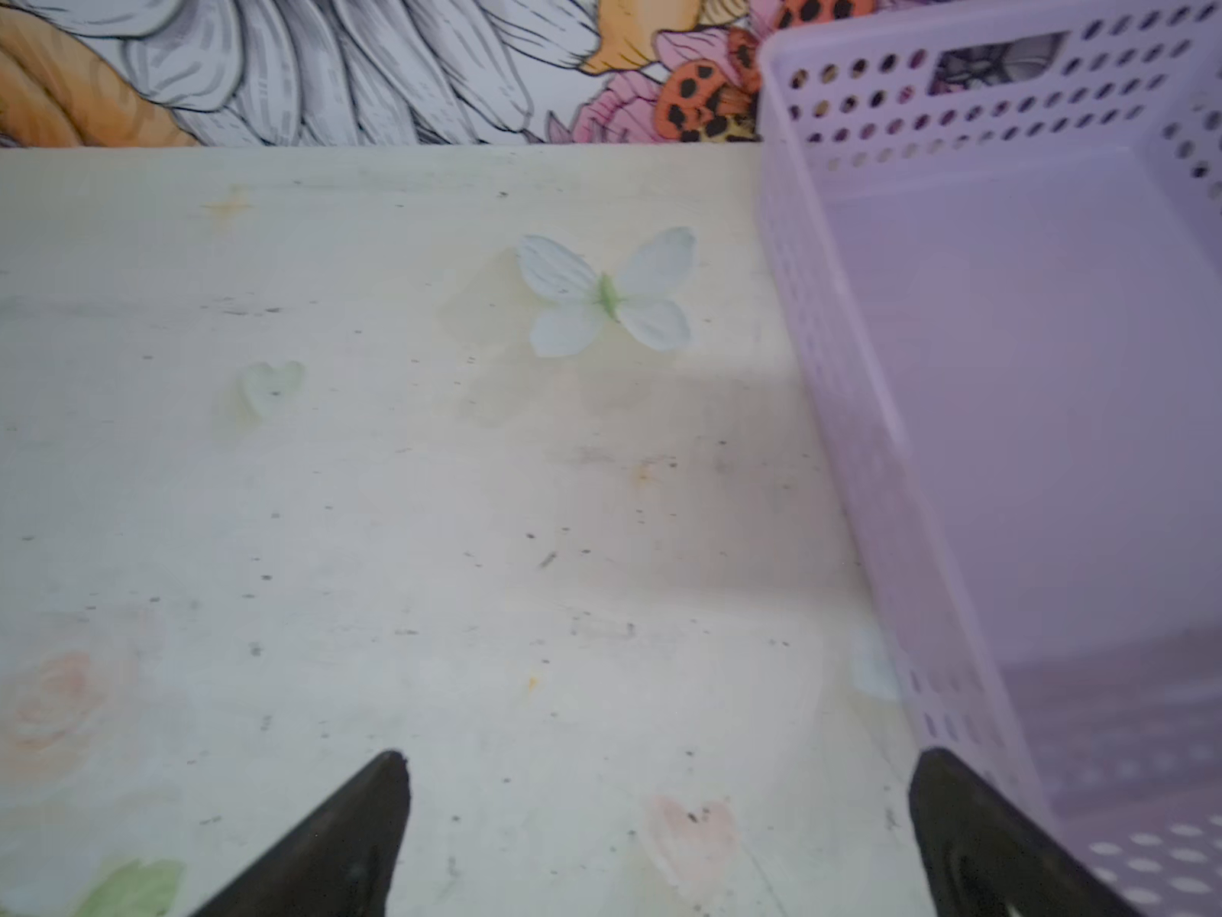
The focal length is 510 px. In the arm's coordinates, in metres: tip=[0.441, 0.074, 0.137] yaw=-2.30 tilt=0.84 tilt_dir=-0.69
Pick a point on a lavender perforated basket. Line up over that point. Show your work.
Lavender perforated basket: at (1091, 265)
Spot straight below the gripper: (671, 733)
Offset right in the image ≈ 0.238 m
Offset up in the image ≈ 0.220 m
Image right, in the arm's axes = (cos(yaw), sin(yaw)) = (cos(-2.30), sin(-2.30)) = (-0.666, -0.746)
Image up, in the arm's axes = (-sin(yaw), cos(yaw)) = (0.746, -0.666)
Move = offset right · image right + offset up · image up = 0.238 · (-0.666, -0.746) + 0.220 · (0.746, -0.666) = (0.006, -0.324) m
Goal = tip + move = (0.441, 0.074) + (0.006, -0.324) = (0.447, -0.250) m
Length of the move = √(0.006² + (-0.324)²) = 0.324 m
Lined up before the move (within 0.02 m)? 0.324 ≥ 0.02, so no
